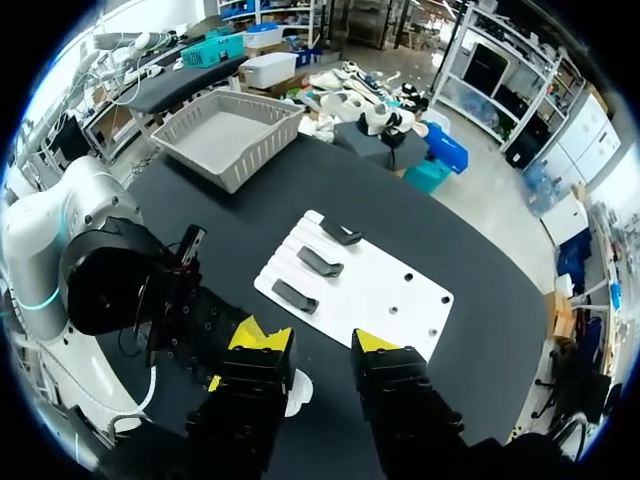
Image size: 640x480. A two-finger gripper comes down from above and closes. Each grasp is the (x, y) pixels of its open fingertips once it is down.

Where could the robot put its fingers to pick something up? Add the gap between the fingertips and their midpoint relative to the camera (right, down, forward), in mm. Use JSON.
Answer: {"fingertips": [[311, 278], [325, 255]], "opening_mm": 42, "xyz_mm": [-9, 23, 312]}

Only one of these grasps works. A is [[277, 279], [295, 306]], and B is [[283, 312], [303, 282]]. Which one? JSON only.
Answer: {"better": "B", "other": "finger_hits_object"}

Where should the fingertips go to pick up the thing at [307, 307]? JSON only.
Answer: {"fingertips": [[287, 311], [303, 286]]}

